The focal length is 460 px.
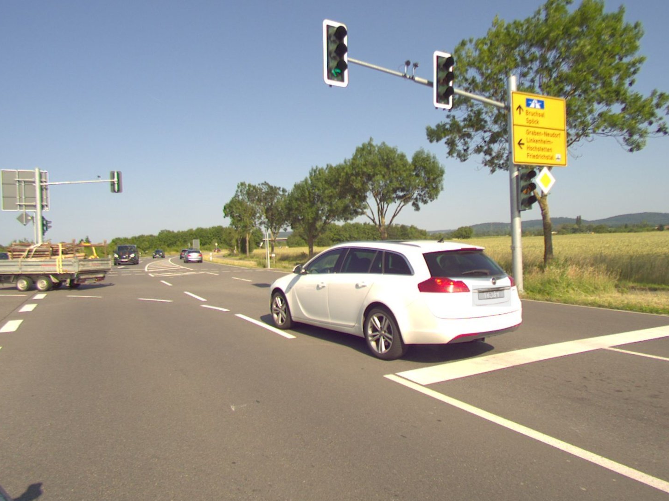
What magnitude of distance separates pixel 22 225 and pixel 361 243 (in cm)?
2772

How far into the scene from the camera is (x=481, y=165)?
26.3 m

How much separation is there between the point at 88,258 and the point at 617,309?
51.0 ft

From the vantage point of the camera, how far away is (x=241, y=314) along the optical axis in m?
10.0

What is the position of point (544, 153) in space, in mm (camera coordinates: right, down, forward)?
(6194, -2772, 13505)

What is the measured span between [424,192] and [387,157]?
4.58 m

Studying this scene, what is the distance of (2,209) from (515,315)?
30.4m

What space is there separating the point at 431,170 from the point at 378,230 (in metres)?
5.90

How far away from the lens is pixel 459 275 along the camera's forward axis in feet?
16.5

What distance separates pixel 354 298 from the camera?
20.3 ft

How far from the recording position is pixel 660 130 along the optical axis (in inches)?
740

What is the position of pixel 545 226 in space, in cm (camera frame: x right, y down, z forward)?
(1013, -113, 2191)

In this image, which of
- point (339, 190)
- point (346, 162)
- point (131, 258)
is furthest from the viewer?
point (131, 258)

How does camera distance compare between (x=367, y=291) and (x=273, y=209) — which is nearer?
(x=367, y=291)

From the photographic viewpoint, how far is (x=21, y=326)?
29.9 ft

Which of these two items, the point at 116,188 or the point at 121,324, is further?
the point at 116,188

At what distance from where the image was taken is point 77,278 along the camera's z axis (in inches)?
628

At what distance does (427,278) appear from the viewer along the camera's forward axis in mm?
5262

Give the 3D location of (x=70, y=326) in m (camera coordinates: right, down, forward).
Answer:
(-4.99, 1.40, 8.87)

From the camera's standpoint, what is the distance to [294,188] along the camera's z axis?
146 feet

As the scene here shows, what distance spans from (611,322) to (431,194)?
25.8m

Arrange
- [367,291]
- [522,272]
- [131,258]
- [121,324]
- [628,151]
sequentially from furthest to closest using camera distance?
[131,258] > [628,151] > [121,324] > [367,291] > [522,272]

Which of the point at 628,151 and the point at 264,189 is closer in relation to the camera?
the point at 628,151
